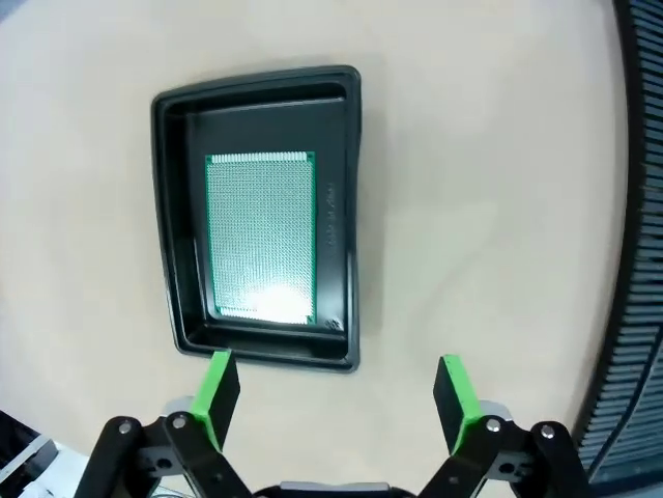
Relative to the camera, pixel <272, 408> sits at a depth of 11 in.
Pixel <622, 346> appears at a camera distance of 8 in.
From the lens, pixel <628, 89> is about 7 in away.
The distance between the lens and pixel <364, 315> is 10 in.
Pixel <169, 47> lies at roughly 9 in from the camera.
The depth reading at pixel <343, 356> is 9 in.
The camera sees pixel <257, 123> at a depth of 9 in.
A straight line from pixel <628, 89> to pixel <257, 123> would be 10 in long.
